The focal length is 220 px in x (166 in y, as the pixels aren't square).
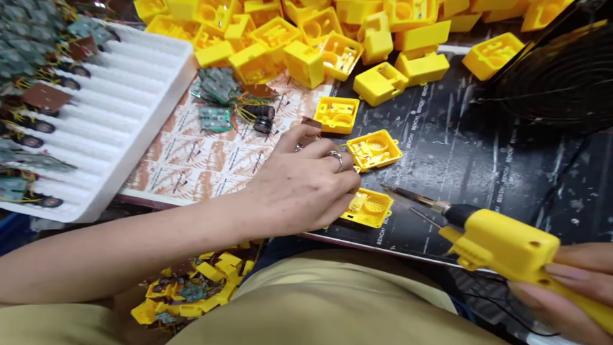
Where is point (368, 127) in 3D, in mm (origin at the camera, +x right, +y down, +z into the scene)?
(73, -66, 271)

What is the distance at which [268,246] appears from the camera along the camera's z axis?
42.1cm

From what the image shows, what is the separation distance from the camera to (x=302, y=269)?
0.270 m

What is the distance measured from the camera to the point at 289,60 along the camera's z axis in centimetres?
28.4

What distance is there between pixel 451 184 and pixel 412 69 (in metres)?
0.174

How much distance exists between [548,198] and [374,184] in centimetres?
17.0

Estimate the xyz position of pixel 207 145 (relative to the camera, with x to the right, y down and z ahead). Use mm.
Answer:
(-125, -42, 285)

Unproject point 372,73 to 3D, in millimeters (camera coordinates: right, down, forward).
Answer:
(74, -142, 273)

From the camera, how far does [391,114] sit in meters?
0.273

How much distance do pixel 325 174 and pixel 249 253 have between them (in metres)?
0.414

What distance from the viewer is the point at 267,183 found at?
163 mm

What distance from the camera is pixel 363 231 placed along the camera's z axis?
22.3 centimetres

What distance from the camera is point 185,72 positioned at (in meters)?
0.307

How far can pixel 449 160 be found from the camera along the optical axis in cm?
24.4

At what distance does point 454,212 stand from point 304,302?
0.489 ft

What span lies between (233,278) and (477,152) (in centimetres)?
47.9

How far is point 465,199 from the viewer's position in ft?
0.740

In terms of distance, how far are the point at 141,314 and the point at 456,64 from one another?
0.786 metres
